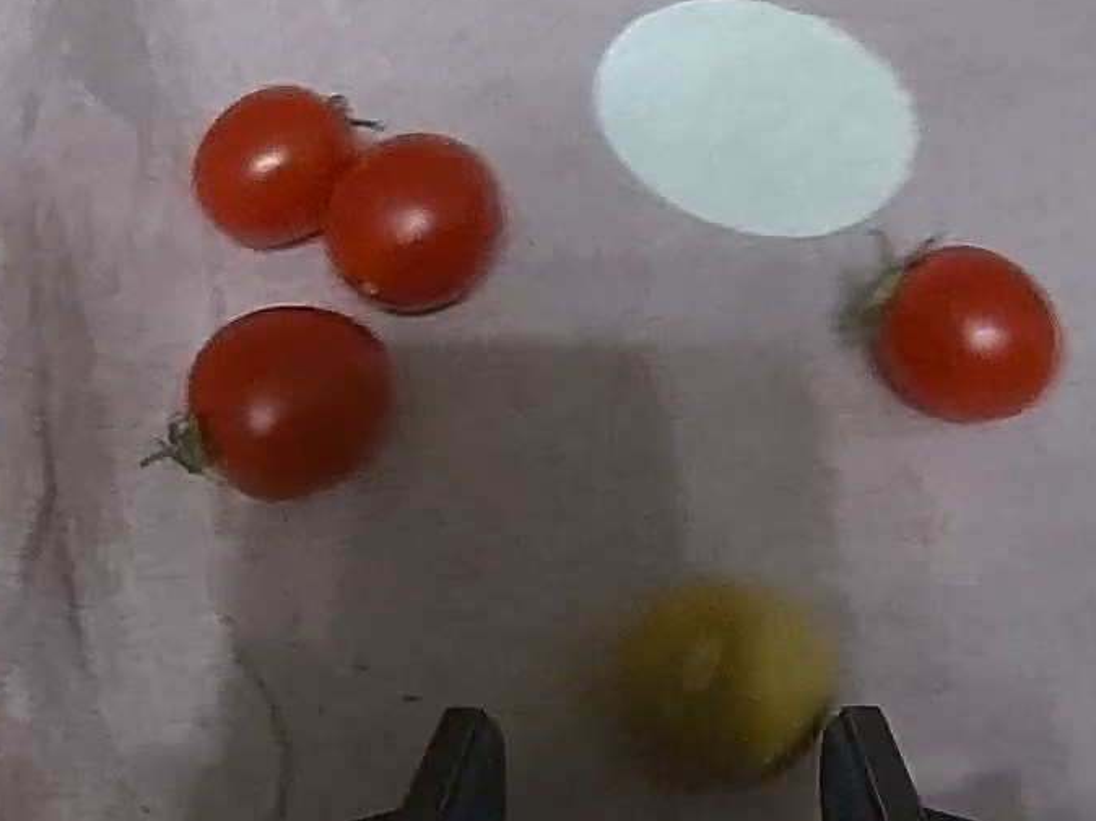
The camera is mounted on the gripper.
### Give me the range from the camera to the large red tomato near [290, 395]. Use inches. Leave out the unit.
5.0

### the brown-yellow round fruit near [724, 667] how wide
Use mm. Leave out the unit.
30

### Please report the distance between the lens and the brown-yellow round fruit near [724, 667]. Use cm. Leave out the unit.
12.8

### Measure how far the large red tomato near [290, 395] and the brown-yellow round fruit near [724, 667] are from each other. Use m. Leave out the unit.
0.068

